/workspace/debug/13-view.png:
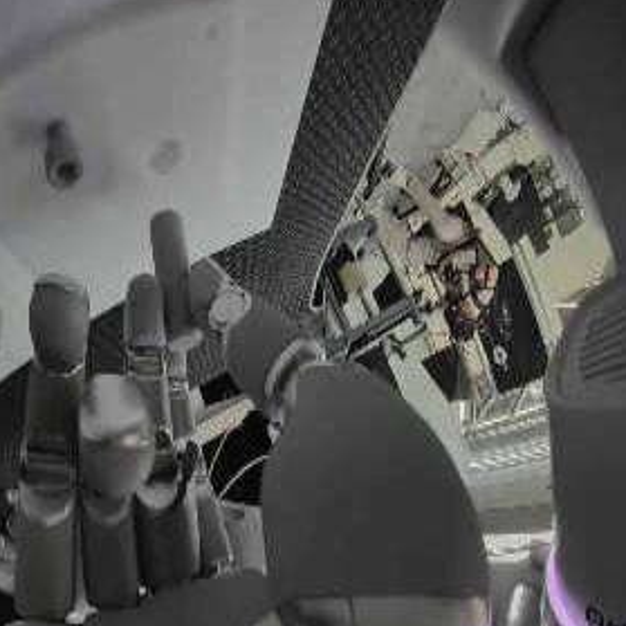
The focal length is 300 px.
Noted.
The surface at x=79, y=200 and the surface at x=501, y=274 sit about 2948 mm from each other.
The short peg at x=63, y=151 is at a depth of 73 mm.
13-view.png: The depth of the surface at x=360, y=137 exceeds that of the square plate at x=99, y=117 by 139 mm.
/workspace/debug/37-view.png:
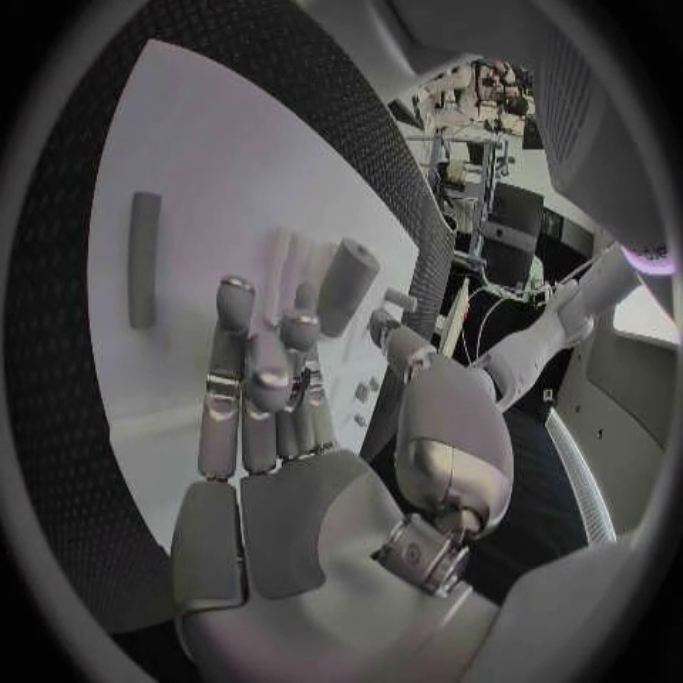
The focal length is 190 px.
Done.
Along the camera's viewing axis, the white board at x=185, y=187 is 69 mm out.
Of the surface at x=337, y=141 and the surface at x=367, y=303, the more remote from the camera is the surface at x=367, y=303.
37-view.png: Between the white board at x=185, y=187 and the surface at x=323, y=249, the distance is 110 mm.
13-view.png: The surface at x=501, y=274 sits 2463 mm from the camera.
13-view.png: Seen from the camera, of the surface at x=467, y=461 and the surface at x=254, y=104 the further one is the surface at x=467, y=461.
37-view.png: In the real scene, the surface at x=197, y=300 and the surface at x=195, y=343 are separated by 22 mm, point to point.
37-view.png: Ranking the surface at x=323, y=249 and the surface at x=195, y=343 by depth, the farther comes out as the surface at x=323, y=249.
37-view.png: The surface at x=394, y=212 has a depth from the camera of 227 mm.
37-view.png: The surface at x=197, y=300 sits 95 mm from the camera.
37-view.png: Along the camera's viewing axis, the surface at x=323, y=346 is 196 mm out.
